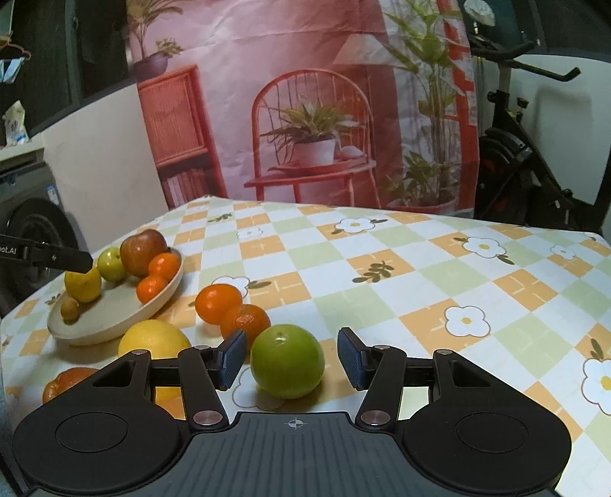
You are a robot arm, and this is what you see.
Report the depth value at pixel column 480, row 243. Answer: It's about 11.4in away.
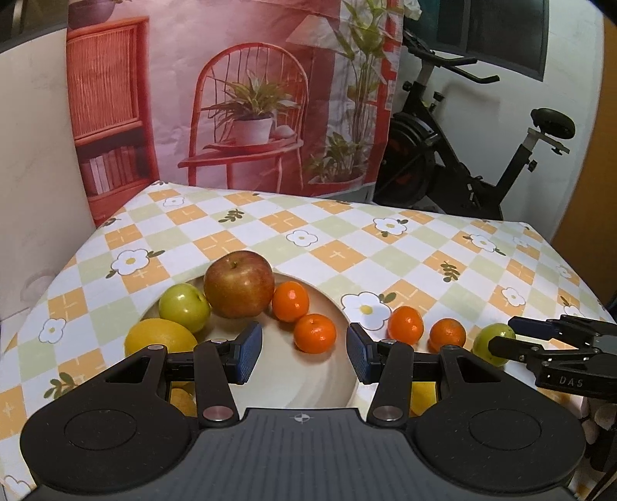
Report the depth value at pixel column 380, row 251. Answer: It's about 15.5in away.
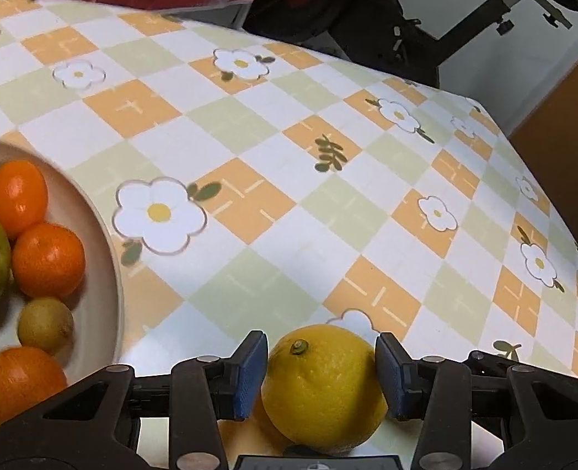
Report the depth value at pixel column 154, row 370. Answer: It's about 7.0in away.
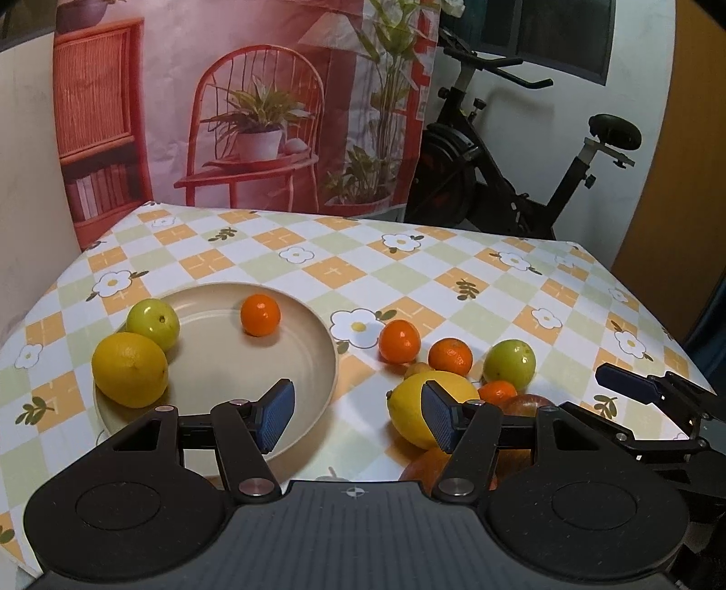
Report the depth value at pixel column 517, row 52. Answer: It's about 46.2in away.
